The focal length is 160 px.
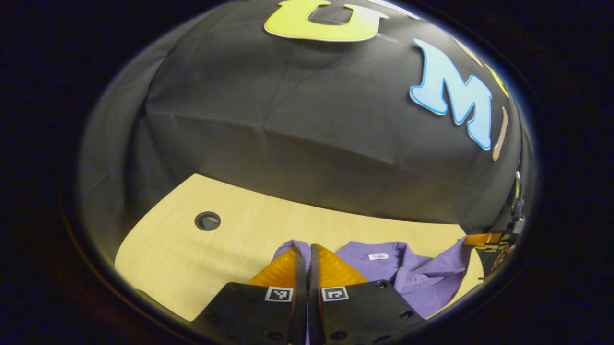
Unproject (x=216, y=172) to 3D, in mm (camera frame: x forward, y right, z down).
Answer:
(406, -277, -12)

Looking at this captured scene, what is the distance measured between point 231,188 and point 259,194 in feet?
0.27

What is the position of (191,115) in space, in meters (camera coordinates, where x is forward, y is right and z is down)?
(0.323, -0.345, -0.204)

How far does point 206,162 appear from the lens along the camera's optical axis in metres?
0.39

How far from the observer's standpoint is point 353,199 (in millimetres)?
414

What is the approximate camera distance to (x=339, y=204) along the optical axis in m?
0.43

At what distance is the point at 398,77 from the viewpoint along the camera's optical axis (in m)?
0.24

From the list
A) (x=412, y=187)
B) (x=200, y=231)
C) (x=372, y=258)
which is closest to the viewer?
(x=200, y=231)

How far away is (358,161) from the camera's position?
350 mm

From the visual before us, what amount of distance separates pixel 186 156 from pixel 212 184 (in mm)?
174

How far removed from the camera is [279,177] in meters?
0.39

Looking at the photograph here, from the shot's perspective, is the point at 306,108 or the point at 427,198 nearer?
the point at 306,108

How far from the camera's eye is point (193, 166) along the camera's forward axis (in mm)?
408

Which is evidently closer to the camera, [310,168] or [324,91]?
[324,91]

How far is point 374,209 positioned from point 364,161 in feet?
0.64

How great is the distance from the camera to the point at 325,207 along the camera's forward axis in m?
0.44

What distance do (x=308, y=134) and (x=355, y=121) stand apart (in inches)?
4.36

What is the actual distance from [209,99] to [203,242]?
393 millimetres

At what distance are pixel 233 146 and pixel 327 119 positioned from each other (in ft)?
0.81

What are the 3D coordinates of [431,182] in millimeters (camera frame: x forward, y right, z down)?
(361, 387, 22)

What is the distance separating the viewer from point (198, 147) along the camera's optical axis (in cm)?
37.1

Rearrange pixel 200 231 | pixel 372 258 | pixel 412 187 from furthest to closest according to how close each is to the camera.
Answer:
pixel 412 187 → pixel 372 258 → pixel 200 231

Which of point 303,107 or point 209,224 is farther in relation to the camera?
point 303,107
